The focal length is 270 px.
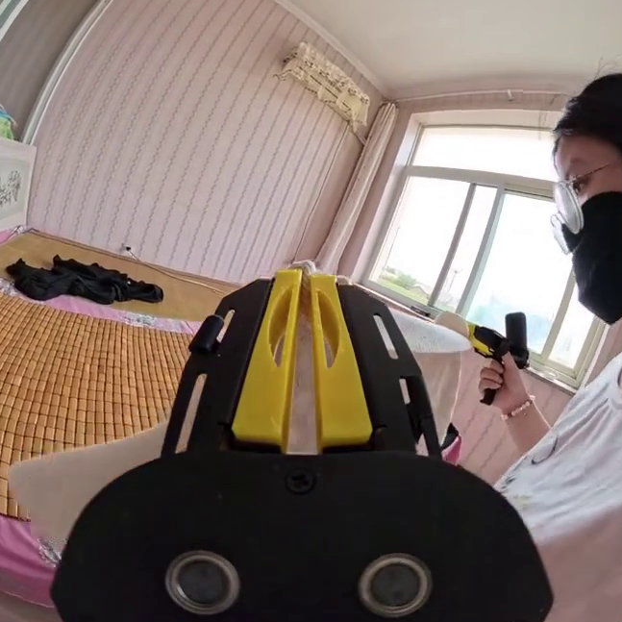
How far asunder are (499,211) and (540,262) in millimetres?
581

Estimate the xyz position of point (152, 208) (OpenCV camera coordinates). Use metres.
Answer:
(-1.243, -0.758, 1.793)

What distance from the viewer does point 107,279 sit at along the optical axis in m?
1.177

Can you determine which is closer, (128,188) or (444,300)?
(128,188)

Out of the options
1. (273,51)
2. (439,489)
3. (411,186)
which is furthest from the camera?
(411,186)

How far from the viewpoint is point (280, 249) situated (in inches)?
102.35

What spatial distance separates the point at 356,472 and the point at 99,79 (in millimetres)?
2412

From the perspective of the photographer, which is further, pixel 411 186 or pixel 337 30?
pixel 411 186

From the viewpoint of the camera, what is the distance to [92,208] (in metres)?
1.526

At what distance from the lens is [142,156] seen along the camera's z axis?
5.127ft

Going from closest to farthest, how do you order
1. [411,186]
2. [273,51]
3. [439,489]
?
1. [439,489]
2. [273,51]
3. [411,186]

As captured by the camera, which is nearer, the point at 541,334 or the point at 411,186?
the point at 541,334

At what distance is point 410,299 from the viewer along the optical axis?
2430 millimetres

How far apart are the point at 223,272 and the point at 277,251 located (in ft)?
1.858

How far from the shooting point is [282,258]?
2655 mm

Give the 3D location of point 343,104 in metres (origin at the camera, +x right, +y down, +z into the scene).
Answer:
(0.325, -2.001, 2.140)

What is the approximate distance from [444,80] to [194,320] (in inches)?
123.57

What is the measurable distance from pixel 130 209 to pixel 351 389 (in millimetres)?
2271

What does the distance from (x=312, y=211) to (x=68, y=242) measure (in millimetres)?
2196

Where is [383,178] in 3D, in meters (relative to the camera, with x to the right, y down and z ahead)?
(0.766, -1.372, 2.559)

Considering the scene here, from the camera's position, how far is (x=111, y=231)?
66.59 inches

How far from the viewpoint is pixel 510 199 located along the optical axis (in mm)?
1835

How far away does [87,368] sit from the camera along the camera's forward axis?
2.305 feet
